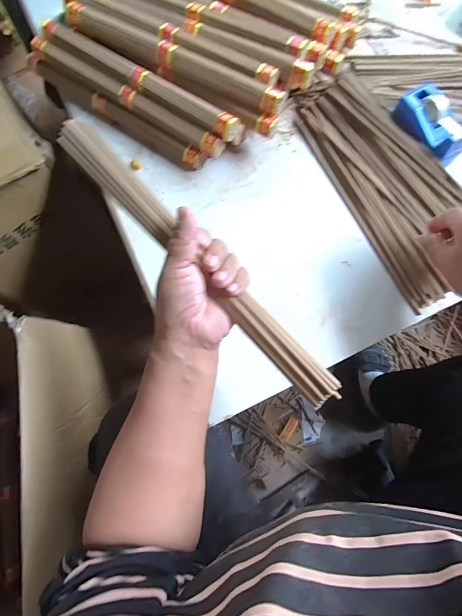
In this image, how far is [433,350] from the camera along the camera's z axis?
77.7 cm

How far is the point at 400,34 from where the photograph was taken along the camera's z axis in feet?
1.646

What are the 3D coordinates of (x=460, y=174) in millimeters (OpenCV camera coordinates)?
(314, -182, 434)

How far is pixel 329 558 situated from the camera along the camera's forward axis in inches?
7.77

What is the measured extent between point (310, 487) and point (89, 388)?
1.735ft

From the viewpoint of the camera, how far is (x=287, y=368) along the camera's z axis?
10.42 inches

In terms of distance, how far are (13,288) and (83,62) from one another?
428 mm

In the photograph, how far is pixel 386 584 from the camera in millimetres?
185

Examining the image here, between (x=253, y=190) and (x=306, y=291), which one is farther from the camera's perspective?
(x=253, y=190)

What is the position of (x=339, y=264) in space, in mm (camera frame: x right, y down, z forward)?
(135, -54, 397)

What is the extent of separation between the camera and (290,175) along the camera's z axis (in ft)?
1.436

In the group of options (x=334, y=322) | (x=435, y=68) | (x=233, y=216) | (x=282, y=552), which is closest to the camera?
(x=282, y=552)

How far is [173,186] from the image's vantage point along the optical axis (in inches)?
16.87

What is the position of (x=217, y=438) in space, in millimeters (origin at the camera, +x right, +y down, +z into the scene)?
(-15, 149, 364)

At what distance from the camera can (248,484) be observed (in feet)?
2.339

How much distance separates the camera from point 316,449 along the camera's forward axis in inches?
28.94

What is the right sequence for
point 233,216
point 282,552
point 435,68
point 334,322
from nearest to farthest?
point 282,552 → point 334,322 → point 233,216 → point 435,68

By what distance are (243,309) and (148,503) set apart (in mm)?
167

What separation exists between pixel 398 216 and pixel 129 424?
1.269 ft

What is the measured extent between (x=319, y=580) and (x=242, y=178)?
0.421m

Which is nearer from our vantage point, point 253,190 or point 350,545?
point 350,545

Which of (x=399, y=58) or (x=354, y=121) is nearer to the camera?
(x=354, y=121)

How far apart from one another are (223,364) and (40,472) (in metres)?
0.237
